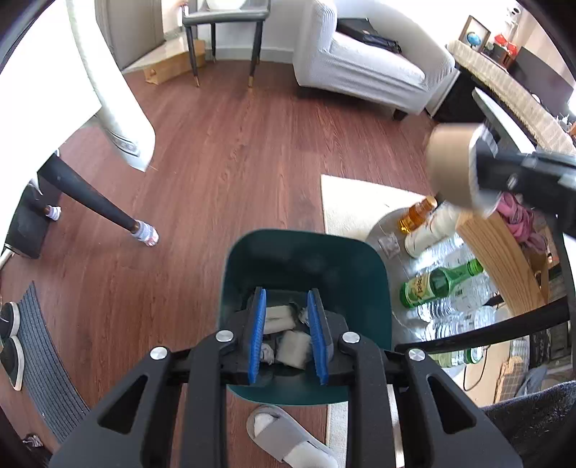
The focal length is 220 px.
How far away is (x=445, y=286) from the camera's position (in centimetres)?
33.2

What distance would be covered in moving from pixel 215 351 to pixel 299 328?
1.510ft

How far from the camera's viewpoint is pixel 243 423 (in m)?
0.38

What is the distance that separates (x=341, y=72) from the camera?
73.0 centimetres

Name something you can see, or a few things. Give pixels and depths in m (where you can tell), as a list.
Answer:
- grey slipper (284, 436)
- green bottle (439, 284): 0.336 m
- amber bottle (418, 212): 0.444 m
- dark teal trash bin (306, 259): 0.377 m
- ring (450, 162)

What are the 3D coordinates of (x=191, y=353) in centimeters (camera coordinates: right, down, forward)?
(-3.7, 4.5, 7.2)

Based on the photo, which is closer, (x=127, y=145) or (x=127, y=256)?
(x=127, y=145)

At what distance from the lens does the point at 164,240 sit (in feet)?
1.82

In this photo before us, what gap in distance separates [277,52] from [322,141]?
3.052ft

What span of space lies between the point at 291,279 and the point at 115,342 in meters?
0.51

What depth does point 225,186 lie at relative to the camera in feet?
2.15

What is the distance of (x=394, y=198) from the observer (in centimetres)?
73.4

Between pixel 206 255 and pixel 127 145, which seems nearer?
pixel 127 145

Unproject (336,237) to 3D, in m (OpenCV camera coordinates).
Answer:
(0.069, -0.002, 0.300)

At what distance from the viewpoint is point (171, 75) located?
94.6 centimetres

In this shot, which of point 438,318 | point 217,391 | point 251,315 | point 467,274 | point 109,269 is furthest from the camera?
point 109,269

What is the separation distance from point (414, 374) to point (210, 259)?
0.55m

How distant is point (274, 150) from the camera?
750 millimetres
